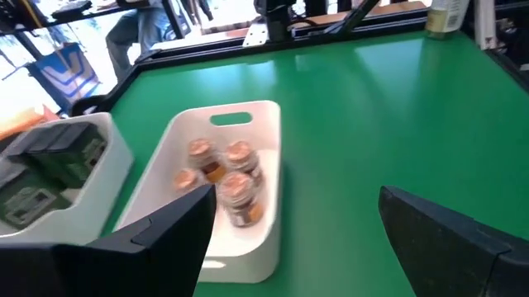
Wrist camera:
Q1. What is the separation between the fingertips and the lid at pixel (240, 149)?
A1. 200 mm

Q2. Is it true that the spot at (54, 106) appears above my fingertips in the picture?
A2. Yes

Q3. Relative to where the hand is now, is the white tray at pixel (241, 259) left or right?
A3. Left

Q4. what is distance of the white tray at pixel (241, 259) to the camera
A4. 206 mm

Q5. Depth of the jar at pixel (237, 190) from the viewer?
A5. 270 mm

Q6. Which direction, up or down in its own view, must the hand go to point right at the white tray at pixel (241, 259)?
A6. Down

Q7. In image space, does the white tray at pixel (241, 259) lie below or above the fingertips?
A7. Below

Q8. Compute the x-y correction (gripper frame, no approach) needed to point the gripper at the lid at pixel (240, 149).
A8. Left: 41 mm, down: 47 mm

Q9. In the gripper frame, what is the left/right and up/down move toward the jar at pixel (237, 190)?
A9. Left: 40 mm, down: 73 mm

